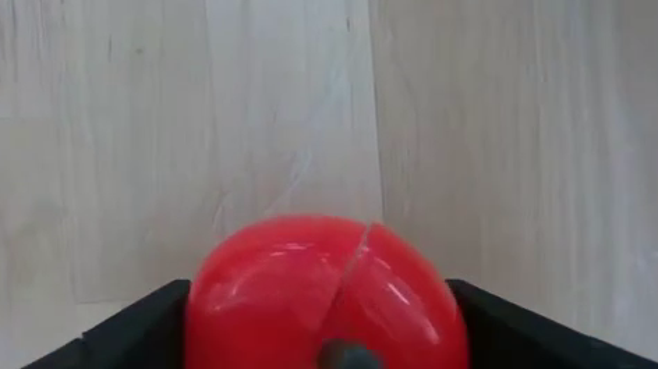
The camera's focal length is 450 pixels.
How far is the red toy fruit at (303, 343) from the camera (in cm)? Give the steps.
Physical size ~ 5.3 cm
Opposite edges: (186, 343), (466, 343)
Size in pixels = 466 - 186 = 280 px
Depth = focal length * physical size / size in pixels = 450 * 5.3 / 280 = 8.5 cm
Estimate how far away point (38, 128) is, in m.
0.127
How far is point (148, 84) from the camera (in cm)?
12.7
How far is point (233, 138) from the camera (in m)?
0.127
